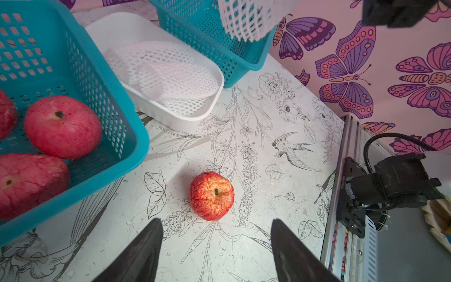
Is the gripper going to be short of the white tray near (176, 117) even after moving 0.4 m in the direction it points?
no

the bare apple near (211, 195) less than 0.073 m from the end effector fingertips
no

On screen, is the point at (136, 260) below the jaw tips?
Yes.

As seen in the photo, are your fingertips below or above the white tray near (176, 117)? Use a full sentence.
In the photo, the fingertips are below the white tray near (176, 117).

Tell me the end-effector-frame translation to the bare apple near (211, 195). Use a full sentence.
It's 0.009 m to the left, 0.080 m down and 0.103 m forward in the gripper's frame.

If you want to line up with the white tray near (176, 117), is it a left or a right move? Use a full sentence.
To center on the white tray near (176, 117), the arm must translate left.

